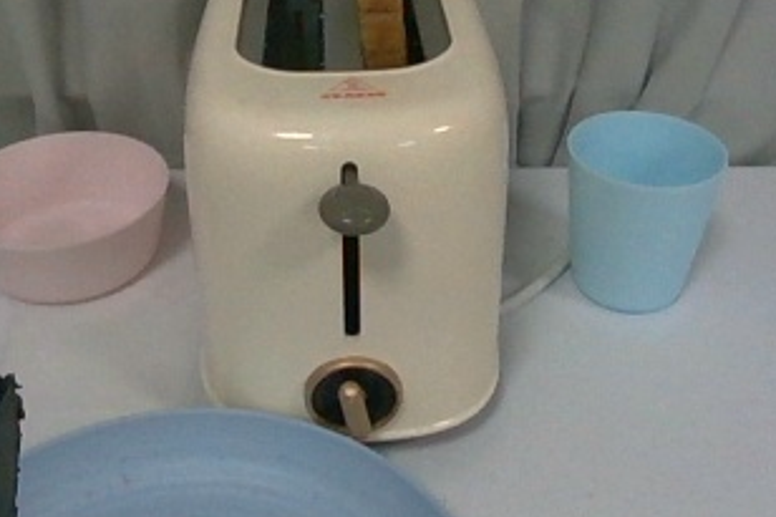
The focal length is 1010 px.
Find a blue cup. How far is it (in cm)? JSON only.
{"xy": [668, 157], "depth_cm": 52.0}
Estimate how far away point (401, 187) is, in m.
0.363
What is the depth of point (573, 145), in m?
0.505
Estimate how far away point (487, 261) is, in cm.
39.4
